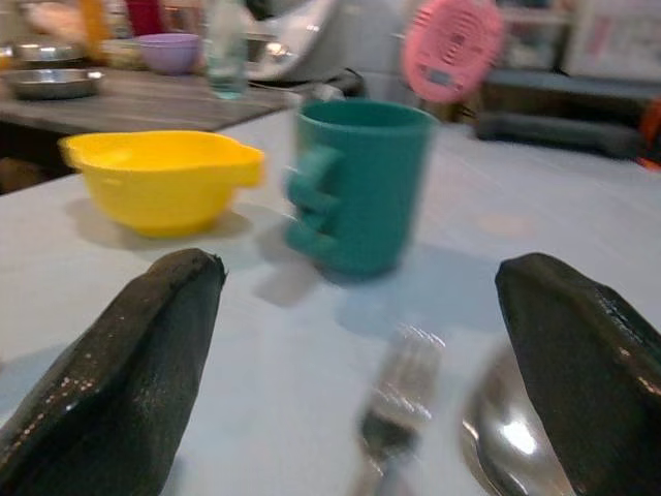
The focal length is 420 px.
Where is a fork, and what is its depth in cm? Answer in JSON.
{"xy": [398, 410], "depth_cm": 16.6}
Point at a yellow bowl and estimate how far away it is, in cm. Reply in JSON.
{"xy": [163, 183], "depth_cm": 25.3}
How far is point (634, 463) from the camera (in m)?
0.06
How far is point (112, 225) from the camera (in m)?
0.31
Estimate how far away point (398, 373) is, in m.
0.18
